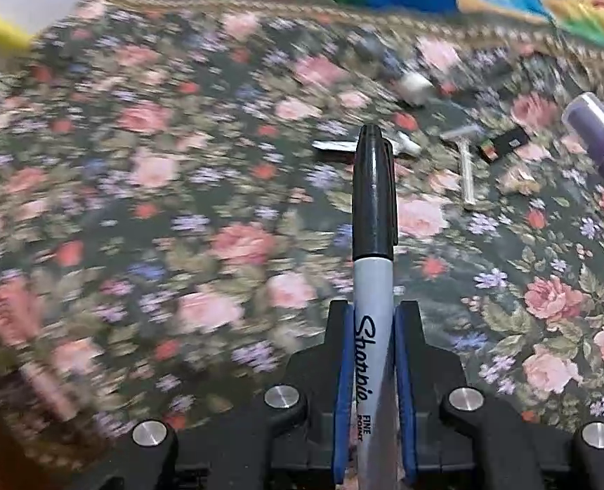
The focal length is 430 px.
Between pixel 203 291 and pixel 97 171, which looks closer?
pixel 203 291

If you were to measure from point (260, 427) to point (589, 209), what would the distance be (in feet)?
1.42

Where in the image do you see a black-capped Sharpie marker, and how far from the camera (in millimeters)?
[374, 238], 127 millimeters

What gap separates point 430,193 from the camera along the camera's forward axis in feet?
1.30

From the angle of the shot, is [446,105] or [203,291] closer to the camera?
[203,291]

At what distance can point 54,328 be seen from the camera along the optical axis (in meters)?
0.31

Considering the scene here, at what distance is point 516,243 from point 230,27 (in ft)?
1.51

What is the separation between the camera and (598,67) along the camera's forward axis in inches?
17.22

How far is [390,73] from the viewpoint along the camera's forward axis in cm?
49.4

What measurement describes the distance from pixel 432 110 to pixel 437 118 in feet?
0.05

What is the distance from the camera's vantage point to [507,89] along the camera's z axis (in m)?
0.47

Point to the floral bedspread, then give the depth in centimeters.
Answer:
[207,189], 41.1 centimeters

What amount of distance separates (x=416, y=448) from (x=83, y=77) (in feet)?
2.02

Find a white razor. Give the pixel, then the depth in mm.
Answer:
(468,169), 402 mm

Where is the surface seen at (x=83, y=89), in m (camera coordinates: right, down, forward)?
(-0.302, -0.197, 0.502)

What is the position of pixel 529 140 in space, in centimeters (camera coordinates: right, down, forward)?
(25.9, -11.9, 43.4)

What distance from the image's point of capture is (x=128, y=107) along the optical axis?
0.47 meters

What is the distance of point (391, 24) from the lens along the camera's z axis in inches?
20.29

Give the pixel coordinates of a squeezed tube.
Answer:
[348,147]

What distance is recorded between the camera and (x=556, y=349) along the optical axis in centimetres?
29.3

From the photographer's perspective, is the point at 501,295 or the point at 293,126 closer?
the point at 501,295

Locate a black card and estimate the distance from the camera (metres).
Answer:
[505, 144], 0.426 metres
